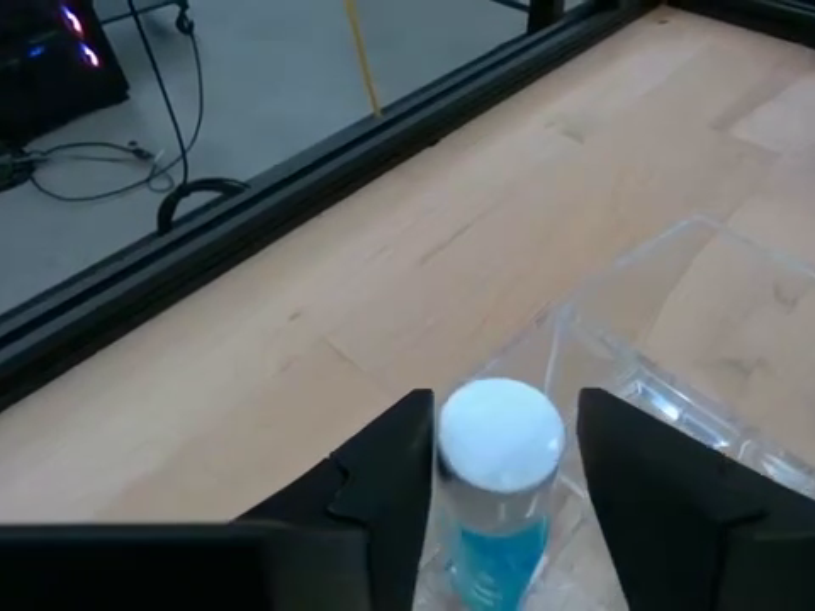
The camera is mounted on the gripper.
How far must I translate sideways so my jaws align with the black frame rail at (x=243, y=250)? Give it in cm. Left by 10.8 cm.
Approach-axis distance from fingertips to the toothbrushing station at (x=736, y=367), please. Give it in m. 0.102 m.
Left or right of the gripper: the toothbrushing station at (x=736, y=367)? Right.
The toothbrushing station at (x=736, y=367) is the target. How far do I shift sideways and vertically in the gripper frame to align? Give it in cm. Right by 10.3 cm / down by 4.1 cm.
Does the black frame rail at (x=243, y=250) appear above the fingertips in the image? Yes.
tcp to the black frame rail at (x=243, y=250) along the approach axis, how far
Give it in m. 0.153 m.
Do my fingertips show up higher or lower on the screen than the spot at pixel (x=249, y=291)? Lower.
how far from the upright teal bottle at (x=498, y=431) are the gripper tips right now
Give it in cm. 1.7 cm.
